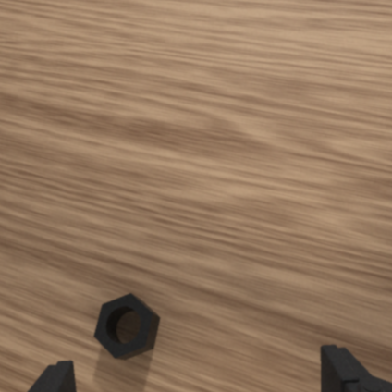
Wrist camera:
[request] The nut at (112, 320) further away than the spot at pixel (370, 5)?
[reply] no
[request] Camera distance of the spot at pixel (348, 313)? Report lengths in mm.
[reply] 193 mm
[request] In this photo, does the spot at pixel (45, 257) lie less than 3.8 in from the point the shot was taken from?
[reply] no
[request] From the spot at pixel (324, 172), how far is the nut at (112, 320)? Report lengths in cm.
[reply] 12.9 cm
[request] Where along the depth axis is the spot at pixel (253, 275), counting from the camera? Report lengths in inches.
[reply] 8.2 in
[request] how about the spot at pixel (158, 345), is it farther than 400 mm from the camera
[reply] no
